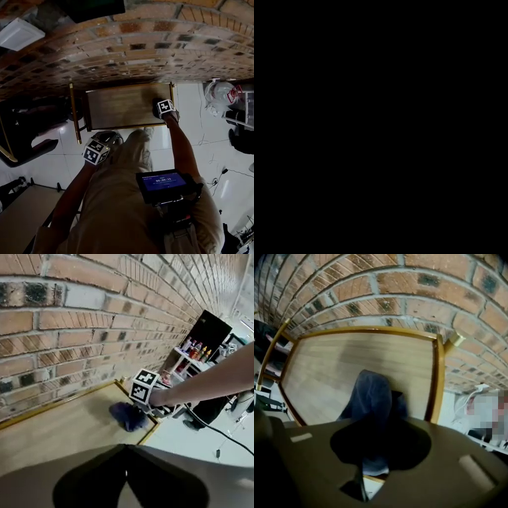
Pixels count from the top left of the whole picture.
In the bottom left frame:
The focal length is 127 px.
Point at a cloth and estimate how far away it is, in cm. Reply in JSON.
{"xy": [126, 417], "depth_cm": 46.4}
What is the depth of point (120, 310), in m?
0.394
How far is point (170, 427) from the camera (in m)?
1.435
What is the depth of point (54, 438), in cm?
32.9
